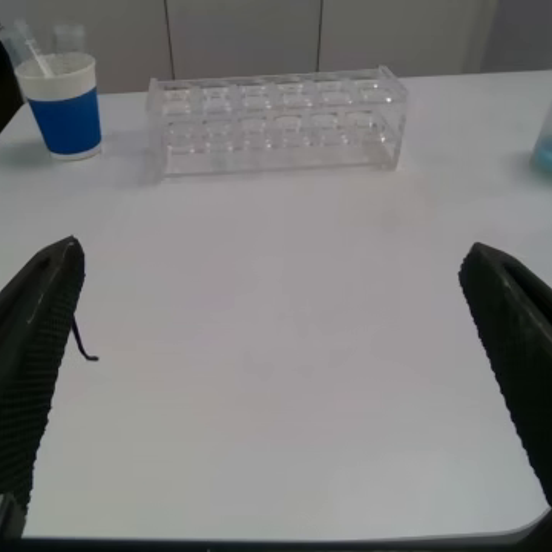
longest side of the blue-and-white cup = 4 inches
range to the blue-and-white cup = 19 inches
